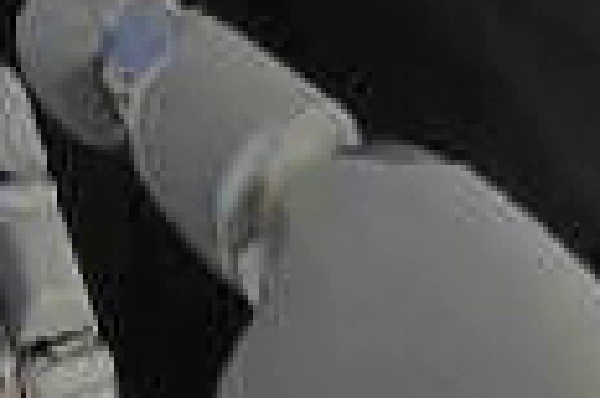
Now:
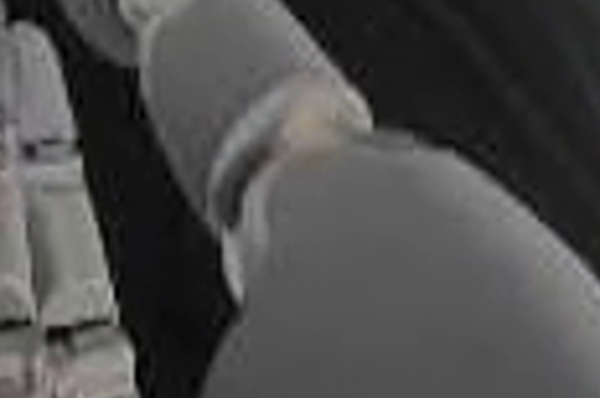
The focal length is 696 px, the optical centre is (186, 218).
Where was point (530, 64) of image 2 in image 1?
out of view
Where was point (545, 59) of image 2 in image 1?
out of view
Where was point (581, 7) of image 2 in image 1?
out of view
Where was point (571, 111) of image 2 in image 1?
out of view
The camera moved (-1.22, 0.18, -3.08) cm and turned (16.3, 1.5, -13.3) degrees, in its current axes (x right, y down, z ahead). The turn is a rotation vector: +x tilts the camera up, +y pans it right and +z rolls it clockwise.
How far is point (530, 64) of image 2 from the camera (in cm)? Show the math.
Match in image 1: out of view, so can't triangulate
Estimated depth ≈ 125.3 cm
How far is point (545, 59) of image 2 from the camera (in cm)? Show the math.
Match in image 1: out of view, so can't triangulate
Estimated depth ≈ 129.9 cm
